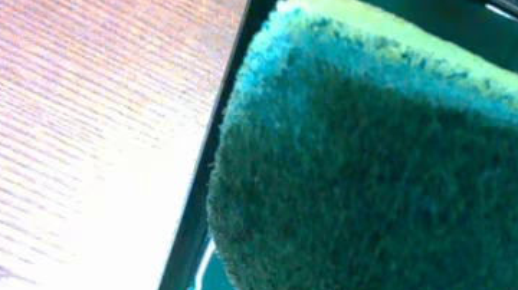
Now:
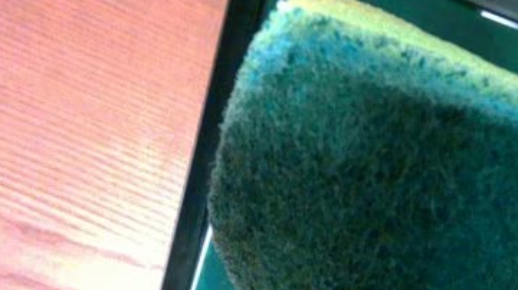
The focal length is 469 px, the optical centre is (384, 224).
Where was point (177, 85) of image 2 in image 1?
[167, 97]
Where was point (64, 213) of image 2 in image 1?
[12, 243]
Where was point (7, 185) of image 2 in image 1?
out of view
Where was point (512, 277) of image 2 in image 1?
on the gripper
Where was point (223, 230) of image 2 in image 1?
on the gripper
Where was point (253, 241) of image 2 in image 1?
on the gripper
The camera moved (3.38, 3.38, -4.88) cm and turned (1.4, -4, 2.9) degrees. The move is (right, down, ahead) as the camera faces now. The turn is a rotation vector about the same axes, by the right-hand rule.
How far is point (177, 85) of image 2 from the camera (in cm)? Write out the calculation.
In image 1: (167, 97)
Lens distortion: small
With the camera's turn undone = (167, 97) rotated by (-1.4, 4, -2.9) degrees = (201, 123)
Parallax in y = 123 − 85 = 38 px
Pixels from centre = 123 − 224 = -101 px
Depth = (focal length × move down − pixels from centre × move ahead) / parallax = (469 × 3.38 − (-101) × (-4.88)) / 38 = (1585.22 − 492.88) / 38 = 1092.34 / 38 = 28.7 cm
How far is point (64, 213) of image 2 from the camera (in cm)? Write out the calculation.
In image 1: (12, 243)
Lens distortion: too large to triangulate
Depth ≈ 31.1 cm
